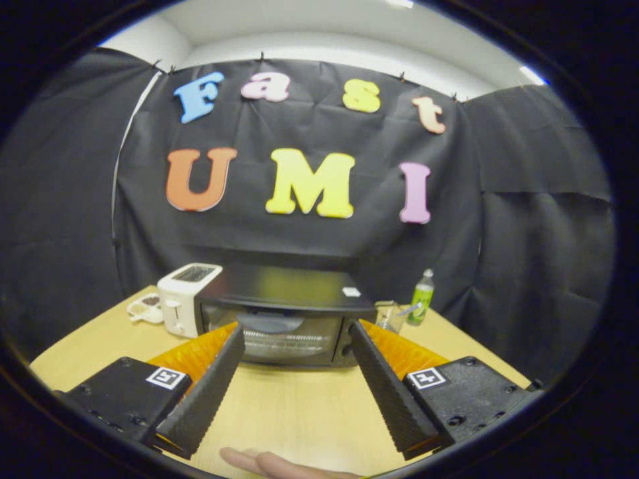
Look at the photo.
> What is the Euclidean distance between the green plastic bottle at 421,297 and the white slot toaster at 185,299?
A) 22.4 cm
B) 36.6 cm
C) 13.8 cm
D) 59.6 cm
D
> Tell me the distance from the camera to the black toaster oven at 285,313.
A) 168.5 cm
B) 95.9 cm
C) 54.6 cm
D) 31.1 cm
D
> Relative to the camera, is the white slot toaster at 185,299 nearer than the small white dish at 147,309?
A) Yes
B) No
A
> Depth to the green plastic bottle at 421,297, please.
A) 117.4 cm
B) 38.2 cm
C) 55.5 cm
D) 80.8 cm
C
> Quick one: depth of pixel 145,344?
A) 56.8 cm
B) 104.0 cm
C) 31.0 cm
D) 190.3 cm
C
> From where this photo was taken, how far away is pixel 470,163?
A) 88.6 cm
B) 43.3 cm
A
